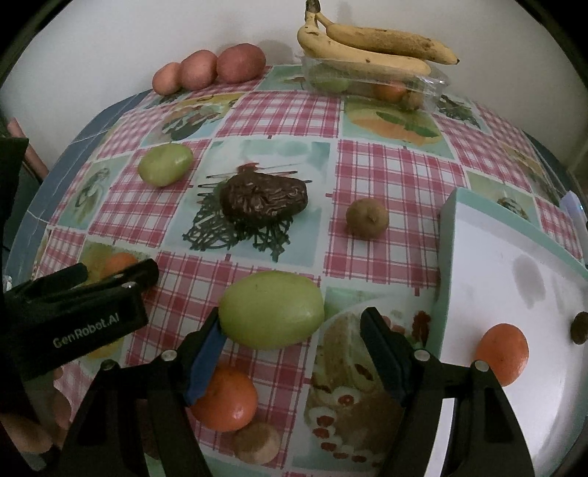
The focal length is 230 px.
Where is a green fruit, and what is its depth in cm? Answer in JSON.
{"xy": [270, 310], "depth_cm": 9.5}
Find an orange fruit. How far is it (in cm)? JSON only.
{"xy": [227, 406], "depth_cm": 8.3}
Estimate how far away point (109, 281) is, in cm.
9.2
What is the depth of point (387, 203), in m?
0.155
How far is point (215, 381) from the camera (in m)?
0.090
